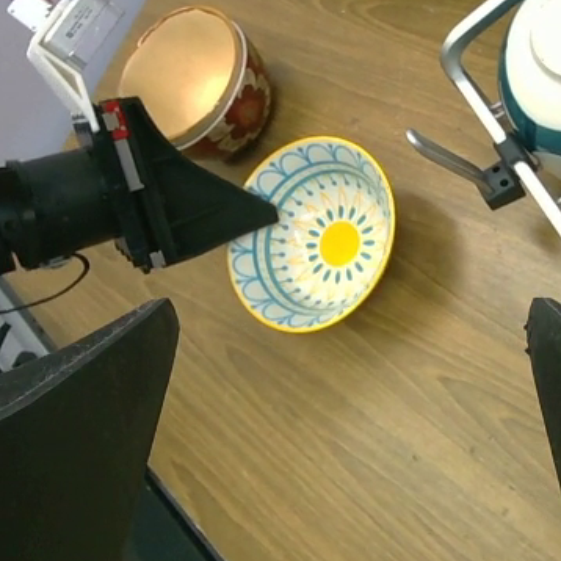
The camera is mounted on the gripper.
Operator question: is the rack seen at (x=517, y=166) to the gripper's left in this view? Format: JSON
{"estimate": false}
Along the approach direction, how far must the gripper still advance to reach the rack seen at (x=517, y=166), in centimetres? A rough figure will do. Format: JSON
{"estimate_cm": 14}
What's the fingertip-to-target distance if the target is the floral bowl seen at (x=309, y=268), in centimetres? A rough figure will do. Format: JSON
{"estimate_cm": 27}
